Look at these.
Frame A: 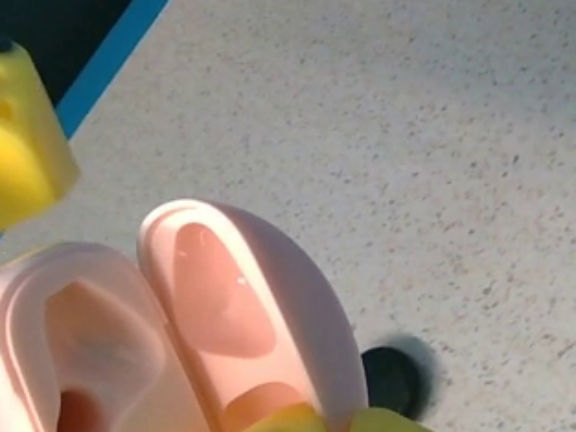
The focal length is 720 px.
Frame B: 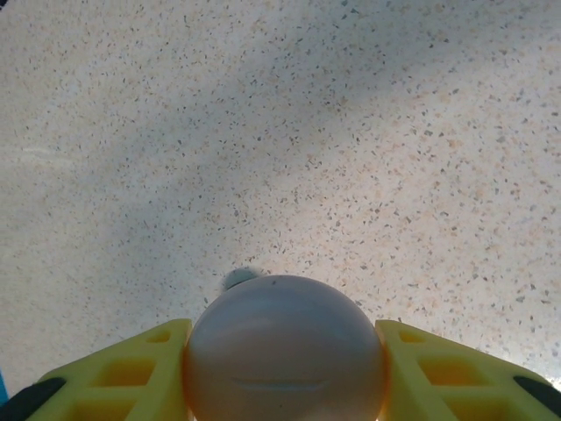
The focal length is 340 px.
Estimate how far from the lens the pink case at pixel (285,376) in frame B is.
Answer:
7.3 centimetres.
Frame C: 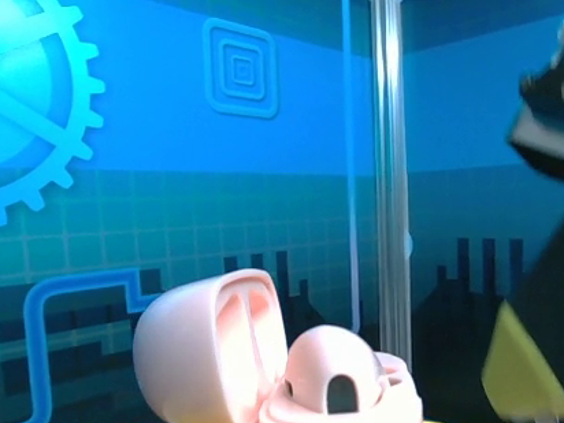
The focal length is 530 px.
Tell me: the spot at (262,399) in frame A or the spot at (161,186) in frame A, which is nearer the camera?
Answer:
The spot at (262,399) in frame A.
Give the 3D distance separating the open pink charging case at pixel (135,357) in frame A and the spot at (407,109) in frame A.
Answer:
42.0 centimetres.
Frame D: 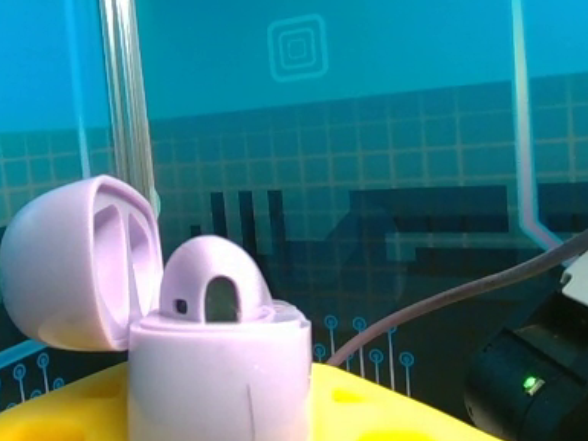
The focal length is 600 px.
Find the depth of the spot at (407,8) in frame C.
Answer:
85.9 centimetres.
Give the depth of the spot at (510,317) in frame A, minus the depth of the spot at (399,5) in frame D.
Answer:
-28.3 centimetres.
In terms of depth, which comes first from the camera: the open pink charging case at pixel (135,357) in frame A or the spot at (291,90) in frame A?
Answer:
The open pink charging case at pixel (135,357) in frame A.
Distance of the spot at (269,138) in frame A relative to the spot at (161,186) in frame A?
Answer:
10.8 centimetres.
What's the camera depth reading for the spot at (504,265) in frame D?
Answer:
67.9 centimetres.
